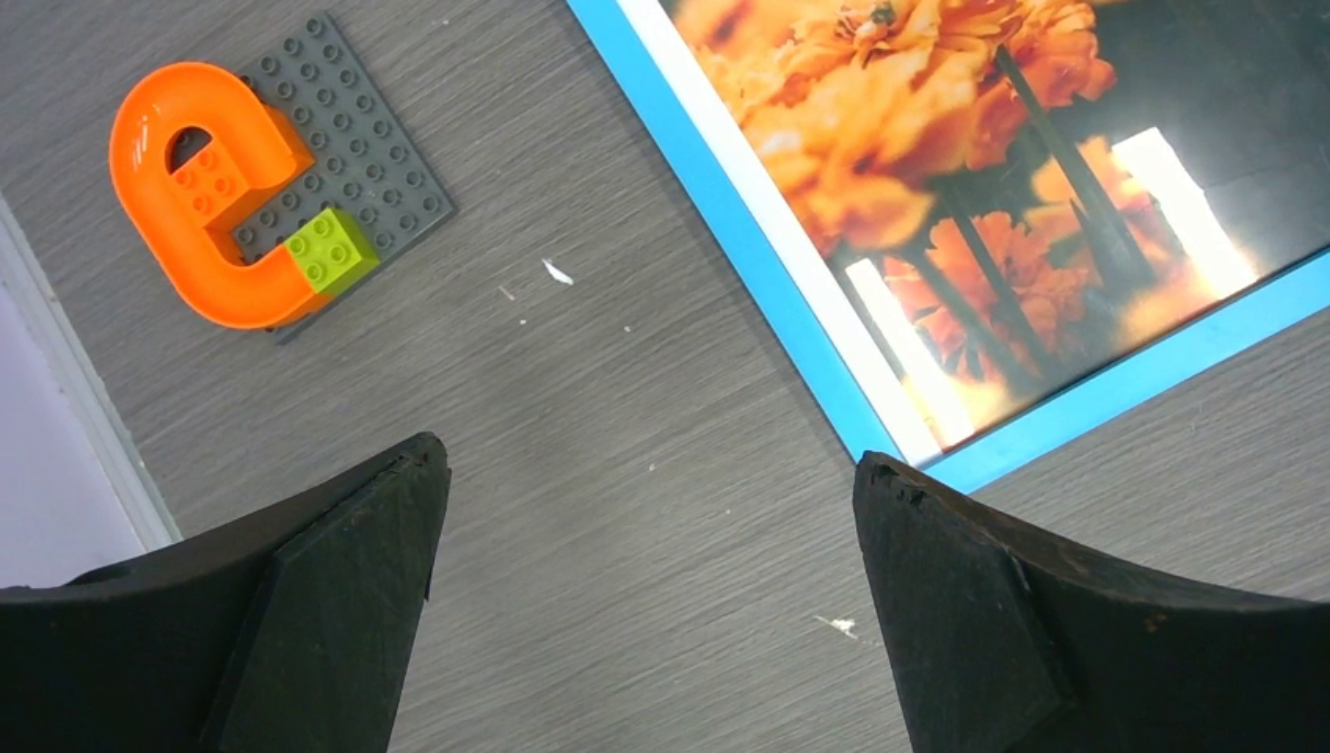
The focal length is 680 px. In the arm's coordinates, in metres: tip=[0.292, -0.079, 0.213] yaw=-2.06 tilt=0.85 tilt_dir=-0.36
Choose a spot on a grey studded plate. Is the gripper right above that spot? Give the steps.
Grey studded plate: at (342, 154)
Where the gripper would land: (712, 401)
Error right in the picture ≈ -0.195 m
Error up in the picture ≈ 0.130 m
Picture right, in the arm's axes = (cos(yaw), sin(yaw)) = (cos(-2.06), sin(-2.06)) = (-0.470, -0.883)
Picture up, in the arm's axes = (-sin(yaw), cos(yaw)) = (0.883, -0.470)
Move = error right × picture right + error up × picture up = -0.195 × (-0.470, -0.883) + 0.130 × (0.883, -0.470) = (0.206, 0.111) m
Goal = tip + move = (0.292, -0.079) + (0.206, 0.111) = (0.498, 0.032) m
Length of the move = √(0.206² + 0.111²) = 0.234 m
Lined up (within 0.02 m)? 0.234 ≥ 0.02, so no
